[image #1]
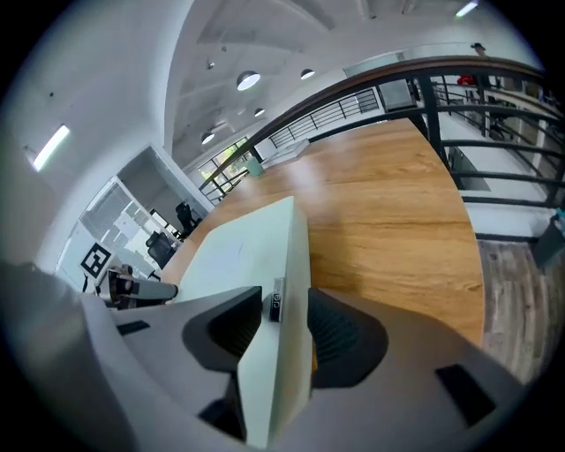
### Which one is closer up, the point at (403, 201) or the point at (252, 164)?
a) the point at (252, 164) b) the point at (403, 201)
b

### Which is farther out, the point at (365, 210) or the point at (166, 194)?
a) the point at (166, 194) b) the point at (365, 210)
a

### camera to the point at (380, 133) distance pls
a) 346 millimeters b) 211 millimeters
a

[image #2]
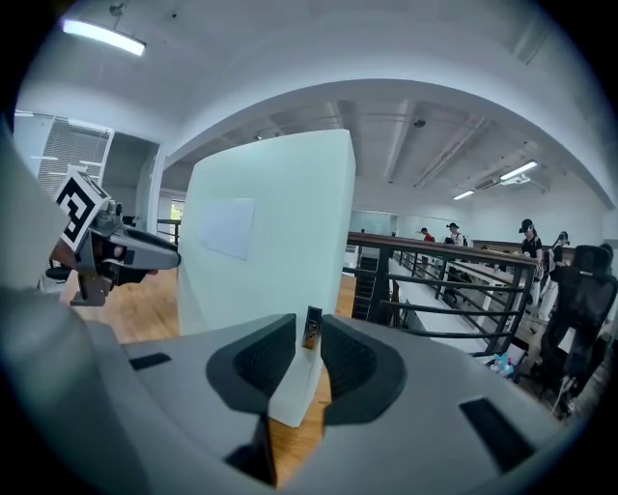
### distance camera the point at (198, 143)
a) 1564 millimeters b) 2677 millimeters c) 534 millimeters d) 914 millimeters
a

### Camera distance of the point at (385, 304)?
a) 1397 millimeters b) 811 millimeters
b

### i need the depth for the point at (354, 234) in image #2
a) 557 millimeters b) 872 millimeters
b

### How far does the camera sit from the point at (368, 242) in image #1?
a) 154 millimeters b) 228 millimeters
a

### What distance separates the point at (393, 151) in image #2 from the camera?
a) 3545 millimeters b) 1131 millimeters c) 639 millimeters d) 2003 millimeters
a

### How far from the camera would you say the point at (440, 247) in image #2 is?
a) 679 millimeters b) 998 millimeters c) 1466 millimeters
a

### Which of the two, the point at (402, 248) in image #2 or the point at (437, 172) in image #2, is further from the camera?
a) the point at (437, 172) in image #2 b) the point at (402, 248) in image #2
a

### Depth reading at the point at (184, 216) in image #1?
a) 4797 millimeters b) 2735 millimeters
b

